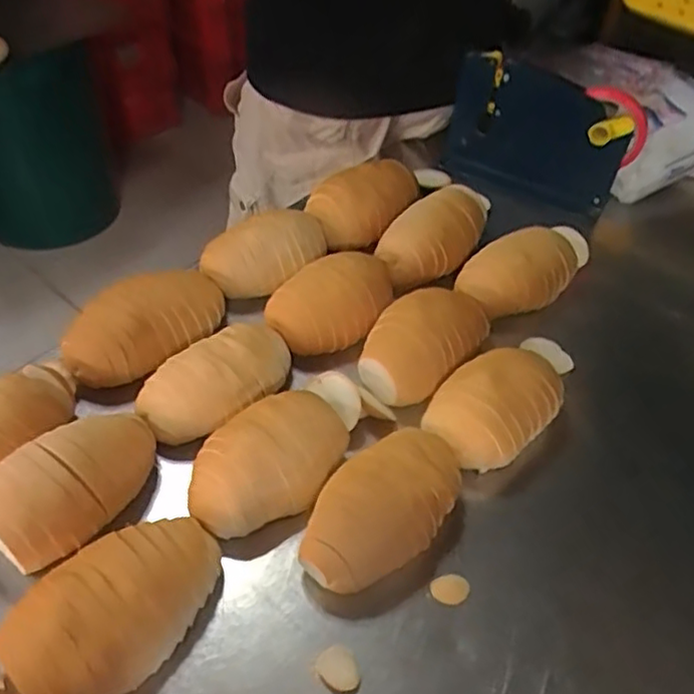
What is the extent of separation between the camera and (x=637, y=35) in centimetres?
93.1

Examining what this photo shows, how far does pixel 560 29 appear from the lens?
102.9 cm

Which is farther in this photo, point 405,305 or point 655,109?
point 655,109

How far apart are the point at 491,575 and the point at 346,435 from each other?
159 mm

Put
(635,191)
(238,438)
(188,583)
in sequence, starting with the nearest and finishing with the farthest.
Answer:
(188,583), (238,438), (635,191)

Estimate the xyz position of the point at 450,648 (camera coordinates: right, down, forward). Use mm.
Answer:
(75, 217, 481)

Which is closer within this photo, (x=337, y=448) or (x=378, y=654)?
(x=378, y=654)

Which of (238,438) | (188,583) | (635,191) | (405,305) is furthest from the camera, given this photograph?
(635,191)

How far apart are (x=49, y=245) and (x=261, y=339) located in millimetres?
1285

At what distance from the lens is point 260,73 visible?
3.058 feet

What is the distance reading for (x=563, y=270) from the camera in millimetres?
686

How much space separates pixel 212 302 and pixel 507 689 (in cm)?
41.0

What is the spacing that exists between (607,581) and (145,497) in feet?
1.205

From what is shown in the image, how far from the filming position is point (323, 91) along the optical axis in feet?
3.171

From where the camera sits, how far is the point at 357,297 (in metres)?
0.623

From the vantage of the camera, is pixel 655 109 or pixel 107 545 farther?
pixel 655 109

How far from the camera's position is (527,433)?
558mm

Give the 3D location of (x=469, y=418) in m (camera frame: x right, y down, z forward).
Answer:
(0.101, 0.059, 0.547)

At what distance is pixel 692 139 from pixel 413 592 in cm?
69.2

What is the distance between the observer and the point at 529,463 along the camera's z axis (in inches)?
23.16

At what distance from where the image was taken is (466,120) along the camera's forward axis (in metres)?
0.832

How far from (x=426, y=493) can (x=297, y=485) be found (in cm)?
9.9

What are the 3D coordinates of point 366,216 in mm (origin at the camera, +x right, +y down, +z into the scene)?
(21, -142, 724)
